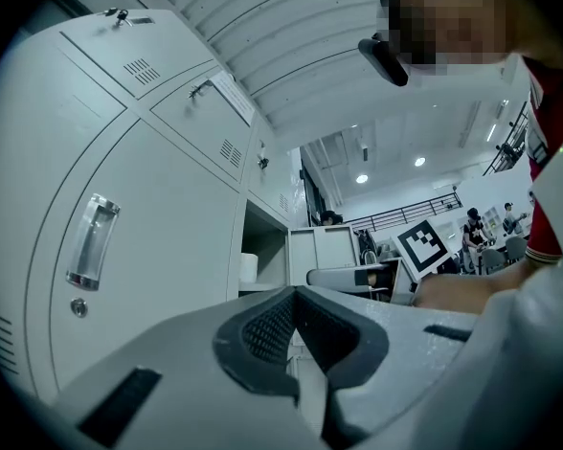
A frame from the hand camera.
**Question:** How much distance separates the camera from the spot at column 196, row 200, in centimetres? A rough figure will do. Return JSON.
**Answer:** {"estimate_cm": 25}

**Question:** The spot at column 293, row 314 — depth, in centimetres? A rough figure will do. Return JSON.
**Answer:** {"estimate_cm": 10}

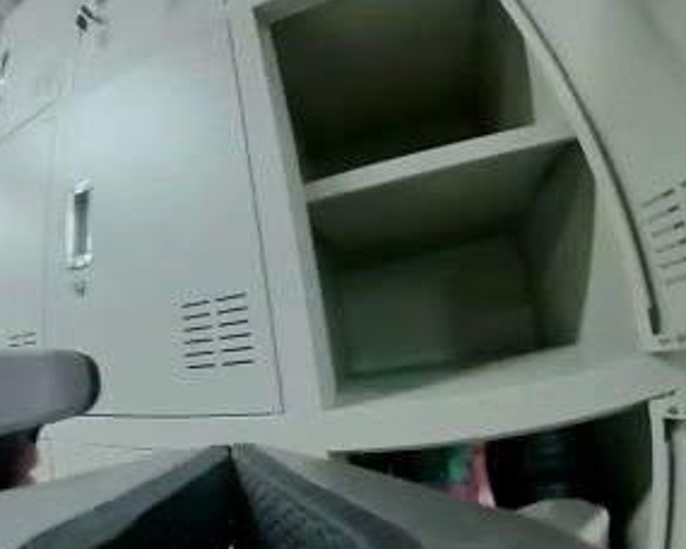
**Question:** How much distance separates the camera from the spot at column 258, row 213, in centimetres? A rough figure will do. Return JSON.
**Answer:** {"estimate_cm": 31}

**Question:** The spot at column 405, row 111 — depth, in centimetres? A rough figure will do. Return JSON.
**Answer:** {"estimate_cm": 66}

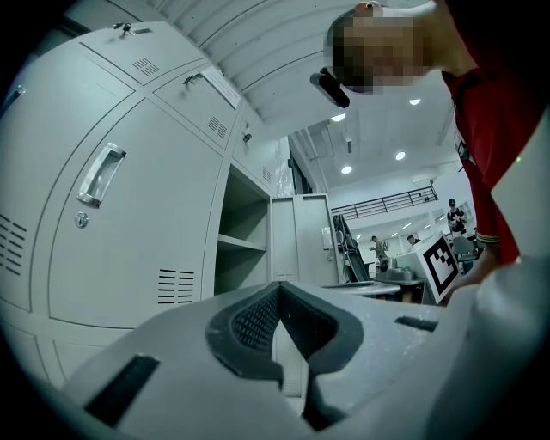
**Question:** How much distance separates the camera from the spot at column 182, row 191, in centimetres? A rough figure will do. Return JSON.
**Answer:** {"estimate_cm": 23}

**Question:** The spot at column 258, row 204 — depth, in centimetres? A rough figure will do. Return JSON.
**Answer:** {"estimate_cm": 66}

